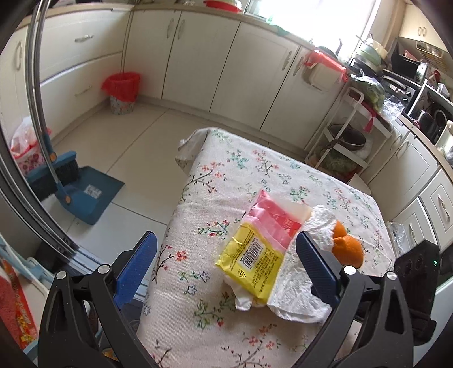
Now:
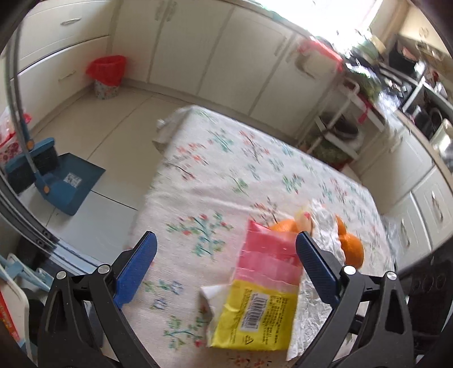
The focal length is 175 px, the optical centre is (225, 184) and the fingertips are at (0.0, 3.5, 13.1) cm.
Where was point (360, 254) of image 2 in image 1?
[359, 252]
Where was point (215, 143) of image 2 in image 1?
[233, 162]
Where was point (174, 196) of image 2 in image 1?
[201, 205]
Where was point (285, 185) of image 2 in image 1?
[292, 195]
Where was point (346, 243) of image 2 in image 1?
[344, 243]
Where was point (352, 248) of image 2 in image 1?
[350, 247]
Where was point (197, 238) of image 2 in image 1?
[220, 238]
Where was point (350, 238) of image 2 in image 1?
[349, 238]
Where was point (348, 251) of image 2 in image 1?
[346, 250]
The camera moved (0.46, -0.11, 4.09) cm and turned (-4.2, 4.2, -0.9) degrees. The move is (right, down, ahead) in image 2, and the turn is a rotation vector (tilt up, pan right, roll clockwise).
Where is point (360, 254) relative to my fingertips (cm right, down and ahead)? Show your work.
Match in image 1: (359, 252)
Lens distortion: significant, but it mostly cancels in the depth
Corrected for the turn = (359, 252) rotated by (4.2, -4.2, 0.9) degrees = (336, 236)
Shift in x = 336 - 360 = -24 px
Pixels from centre = 336 - 225 = 111 px
Depth = (focal length * move right - pixels from centre * move ahead) / shift = (175 * 0.46 - 111 * 4.09) / (-24) = (80.5 - 453.99) / (-24) = -373.49 / (-24) = 15.6 cm
Right of the camera ≈ 16.9 cm
Down from the camera ≈ 8.7 cm
From the fingertips = (right, down, depth) - fingertips = (16.9, 8.7, 15.6) - (0.0, 3.5, 13.1) = (16.9, 5.2, 2.5) cm
Would the fingertips close on that exact spot? no
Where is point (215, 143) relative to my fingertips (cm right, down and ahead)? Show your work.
Match in image 1: (233, 162)
Lens distortion: small
Corrected for the turn = (233, 162) rotated by (4.2, -4.2, 0.9) degrees = (221, 149)
Shift in x = 221 - 215 = 6 px, too small to triangulate
Estimated depth ≈ 21.6 cm
Right of the camera = (x - centre x) * depth / focal length = (215 - 225) * 21.6 / 175 = -1.2 cm
Down from the camera = (y - centre y) * depth / focal length = (143 - 184) * 21.6 / 175 = -5.1 cm
From the fingertips = (right, down, depth) - fingertips = (-1.2, -5.1, 21.6) - (0.0, 3.5, 13.1) = (-1.2, -8.6, 8.5) cm
Would the fingertips close on that exact spot? no
